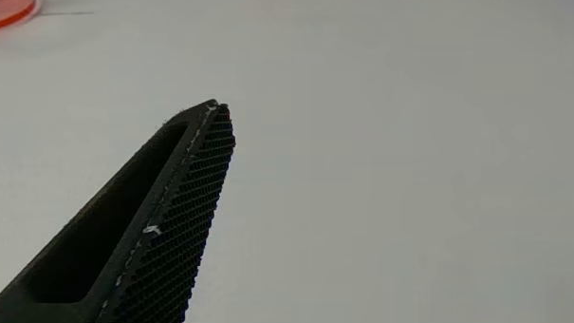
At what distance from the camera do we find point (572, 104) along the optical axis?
0.338 metres

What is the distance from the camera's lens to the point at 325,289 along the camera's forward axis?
271 mm

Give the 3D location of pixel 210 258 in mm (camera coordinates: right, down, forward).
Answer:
(-33, 44, 294)

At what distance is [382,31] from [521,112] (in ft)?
0.430

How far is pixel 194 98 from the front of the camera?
1.312ft

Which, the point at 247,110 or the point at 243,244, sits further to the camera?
the point at 247,110

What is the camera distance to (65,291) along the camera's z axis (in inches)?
3.65

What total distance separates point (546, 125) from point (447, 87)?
6.7cm

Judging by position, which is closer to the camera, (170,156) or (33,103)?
(170,156)

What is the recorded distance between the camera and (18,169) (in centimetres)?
37.1

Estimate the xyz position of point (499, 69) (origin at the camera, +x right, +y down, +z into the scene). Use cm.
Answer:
(13.5, -5.8, 37.5)

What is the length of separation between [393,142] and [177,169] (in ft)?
0.803

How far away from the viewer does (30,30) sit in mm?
500

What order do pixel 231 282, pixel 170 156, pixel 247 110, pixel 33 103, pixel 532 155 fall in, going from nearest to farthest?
1. pixel 170 156
2. pixel 231 282
3. pixel 532 155
4. pixel 247 110
5. pixel 33 103

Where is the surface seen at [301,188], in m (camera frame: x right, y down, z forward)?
(0.008, 0.014, 0.323)

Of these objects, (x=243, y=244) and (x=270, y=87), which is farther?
(x=270, y=87)

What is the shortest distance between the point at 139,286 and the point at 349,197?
8.96 inches

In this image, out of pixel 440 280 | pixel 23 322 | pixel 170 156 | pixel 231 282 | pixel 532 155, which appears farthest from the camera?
pixel 532 155

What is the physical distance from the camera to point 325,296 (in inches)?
10.52

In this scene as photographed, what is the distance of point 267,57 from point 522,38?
175 millimetres

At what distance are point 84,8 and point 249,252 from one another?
0.311 m

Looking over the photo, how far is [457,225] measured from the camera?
0.284 meters

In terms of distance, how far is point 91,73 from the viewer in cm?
44.1
